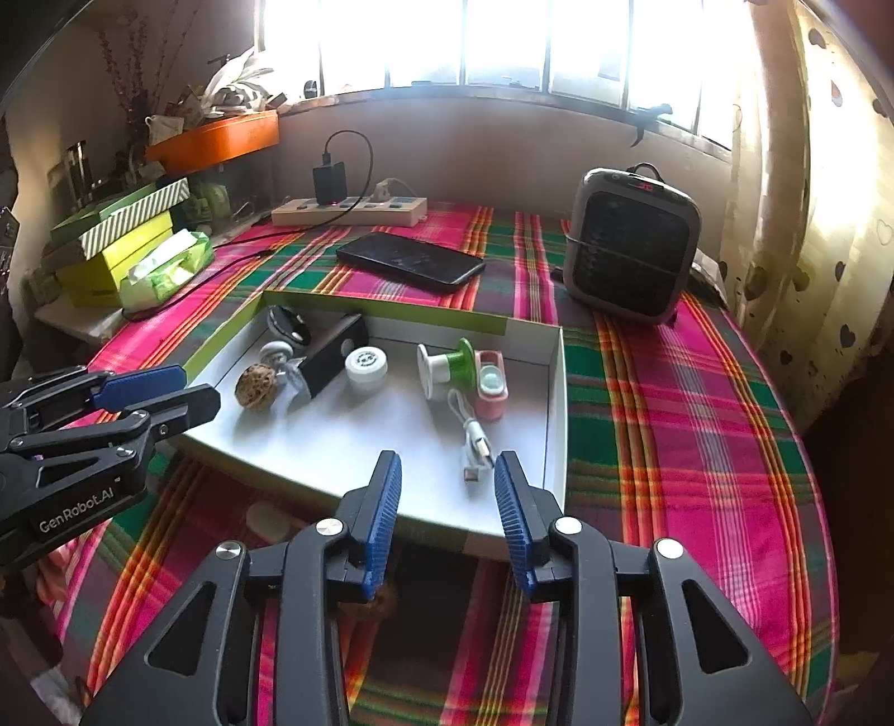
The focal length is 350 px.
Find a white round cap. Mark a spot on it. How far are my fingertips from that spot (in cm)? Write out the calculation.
Where the fingertips would meet: pixel (446, 469), depth ≈ 12.9 cm
White round cap: pixel (366, 369), depth ≈ 21.0 cm
Forward = object depth - fingertip depth = 21.0 - 12.9 = 8.1 cm
Right of the fingertips ≈ -4.9 cm
Down from the fingertips ≈ -4.0 cm
Total distance = sqrt(forward^2 + right^2 + down^2) = sqrt(8.1^2 + (-4.9)^2 + (-4.0)^2) = 10.3 cm
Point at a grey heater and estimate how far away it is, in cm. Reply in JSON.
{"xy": [632, 243], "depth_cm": 24.3}
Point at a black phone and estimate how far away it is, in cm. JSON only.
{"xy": [411, 260], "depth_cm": 34.4}
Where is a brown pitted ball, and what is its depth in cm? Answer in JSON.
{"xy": [256, 387], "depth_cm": 19.1}
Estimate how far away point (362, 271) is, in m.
0.345
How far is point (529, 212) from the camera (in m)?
0.533
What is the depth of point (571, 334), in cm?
27.5
